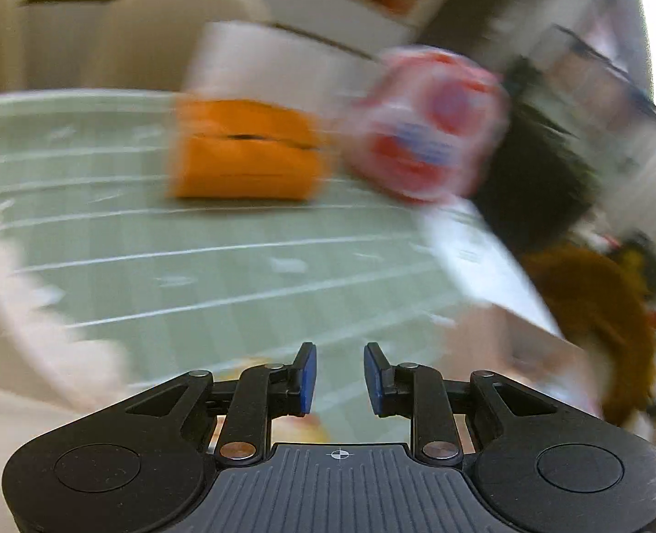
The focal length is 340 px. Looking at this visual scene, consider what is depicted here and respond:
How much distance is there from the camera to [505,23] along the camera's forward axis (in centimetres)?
159.6

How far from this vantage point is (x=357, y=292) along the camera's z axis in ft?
1.011

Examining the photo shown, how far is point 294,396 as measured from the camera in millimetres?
96

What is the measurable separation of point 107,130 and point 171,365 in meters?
0.244

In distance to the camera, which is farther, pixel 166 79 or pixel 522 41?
pixel 522 41

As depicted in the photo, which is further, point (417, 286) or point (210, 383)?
point (417, 286)

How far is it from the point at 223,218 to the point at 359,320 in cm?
14.5

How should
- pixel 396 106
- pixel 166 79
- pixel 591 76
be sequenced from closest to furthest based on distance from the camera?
pixel 396 106 → pixel 166 79 → pixel 591 76

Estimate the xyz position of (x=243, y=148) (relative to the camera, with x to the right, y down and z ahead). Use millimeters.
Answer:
(-69, -95, 261)

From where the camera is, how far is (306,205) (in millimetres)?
350

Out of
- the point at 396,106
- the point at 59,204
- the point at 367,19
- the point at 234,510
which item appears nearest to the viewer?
the point at 234,510

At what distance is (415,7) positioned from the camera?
985 mm

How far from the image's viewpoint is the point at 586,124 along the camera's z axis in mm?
1591

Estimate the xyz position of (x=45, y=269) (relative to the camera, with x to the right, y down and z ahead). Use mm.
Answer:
(-194, 2, 177)

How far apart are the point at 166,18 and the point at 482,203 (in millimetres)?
2014

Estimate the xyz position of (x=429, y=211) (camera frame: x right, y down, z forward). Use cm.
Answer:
(14.4, -7.9, 47.2)

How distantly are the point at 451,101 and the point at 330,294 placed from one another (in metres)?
0.265

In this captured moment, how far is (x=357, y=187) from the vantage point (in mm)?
417

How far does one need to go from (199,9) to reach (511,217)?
6.337 ft

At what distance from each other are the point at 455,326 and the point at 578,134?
2.138 metres

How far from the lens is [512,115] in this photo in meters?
1.746

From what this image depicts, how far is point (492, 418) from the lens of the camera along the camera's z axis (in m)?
0.070

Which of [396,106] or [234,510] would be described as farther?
[396,106]
